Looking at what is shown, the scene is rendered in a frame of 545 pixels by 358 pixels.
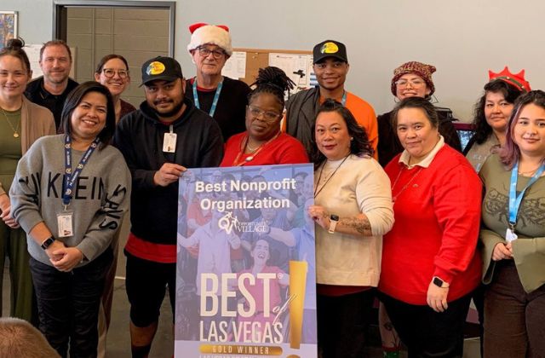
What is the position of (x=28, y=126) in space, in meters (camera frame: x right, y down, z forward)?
(-1.24, -0.27, 2.74)

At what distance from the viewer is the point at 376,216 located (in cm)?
212

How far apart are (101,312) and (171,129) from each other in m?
1.20

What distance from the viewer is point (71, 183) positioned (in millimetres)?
2340

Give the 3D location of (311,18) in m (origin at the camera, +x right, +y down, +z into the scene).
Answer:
(0.35, -1.43, 4.80)

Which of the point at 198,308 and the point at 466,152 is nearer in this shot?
the point at 198,308

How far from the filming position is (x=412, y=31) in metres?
4.62

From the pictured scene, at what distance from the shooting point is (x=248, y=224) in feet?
7.37

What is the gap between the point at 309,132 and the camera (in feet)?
9.24

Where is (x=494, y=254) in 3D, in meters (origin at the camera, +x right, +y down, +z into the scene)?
(0.90, 0.31, 2.18)

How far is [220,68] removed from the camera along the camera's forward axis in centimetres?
304

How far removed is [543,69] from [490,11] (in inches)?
25.6

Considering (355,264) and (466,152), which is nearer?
(355,264)

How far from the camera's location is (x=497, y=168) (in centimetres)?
228

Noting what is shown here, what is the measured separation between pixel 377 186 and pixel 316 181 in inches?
11.1

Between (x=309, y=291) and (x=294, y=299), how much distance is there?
7cm

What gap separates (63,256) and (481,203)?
179cm

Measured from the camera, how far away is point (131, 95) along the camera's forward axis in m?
7.12

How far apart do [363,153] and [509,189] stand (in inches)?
23.7

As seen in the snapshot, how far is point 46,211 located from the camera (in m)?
2.35

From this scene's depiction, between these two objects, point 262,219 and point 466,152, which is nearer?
point 262,219
